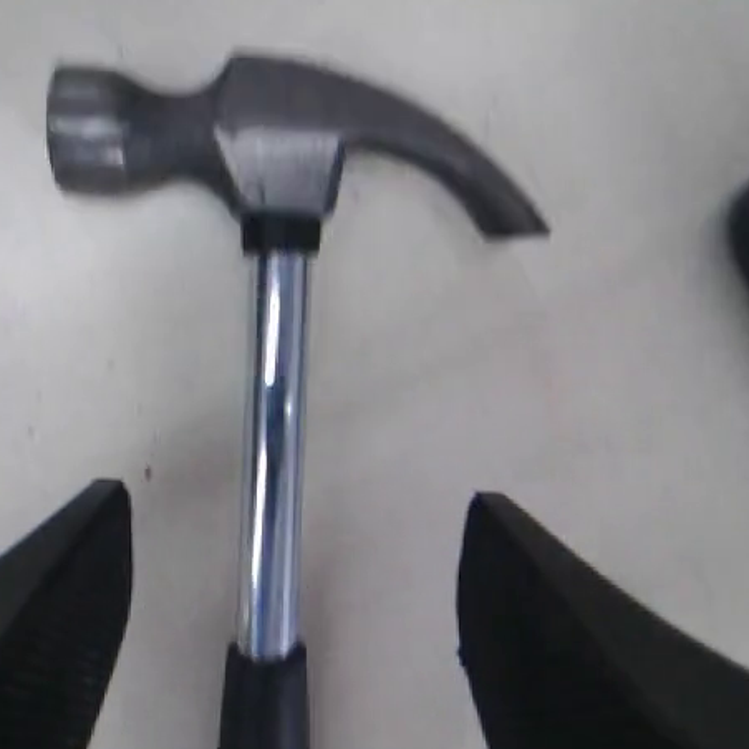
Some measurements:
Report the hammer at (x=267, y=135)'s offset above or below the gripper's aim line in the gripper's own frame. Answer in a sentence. The vertical component of the hammer at (x=267, y=135)'s offset from the gripper axis, in the wrist image, is 2.2 inches up.
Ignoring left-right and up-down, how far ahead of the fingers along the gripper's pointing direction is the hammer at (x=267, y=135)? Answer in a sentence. Projected onto the approach axis, the distance from the fingertips to the hammer at (x=267, y=135) comes to 2.3 inches.
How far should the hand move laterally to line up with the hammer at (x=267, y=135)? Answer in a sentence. The arm's lateral step to align the jaws with the hammer at (x=267, y=135) is 0.1 inches to the left.
